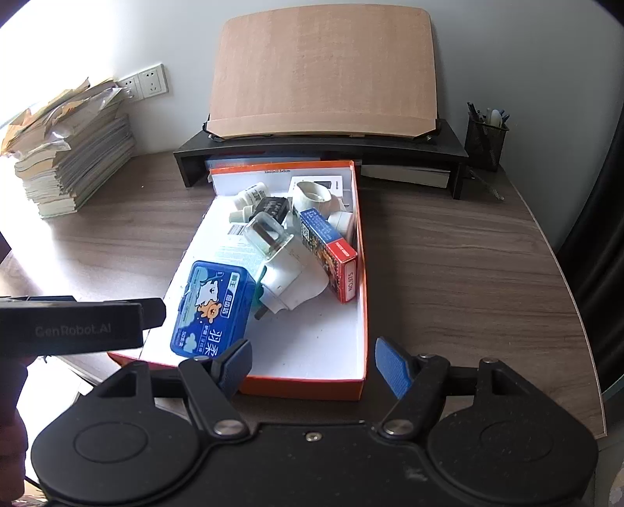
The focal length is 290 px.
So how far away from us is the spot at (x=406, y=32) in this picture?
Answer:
About 35 cm.
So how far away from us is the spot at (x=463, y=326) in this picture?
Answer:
About 26 cm.
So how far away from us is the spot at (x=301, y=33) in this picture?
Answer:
About 38 cm.
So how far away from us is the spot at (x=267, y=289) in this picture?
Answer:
About 27 cm.
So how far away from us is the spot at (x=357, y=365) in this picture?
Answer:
About 24 cm.
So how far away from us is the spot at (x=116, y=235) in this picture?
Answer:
About 42 cm.
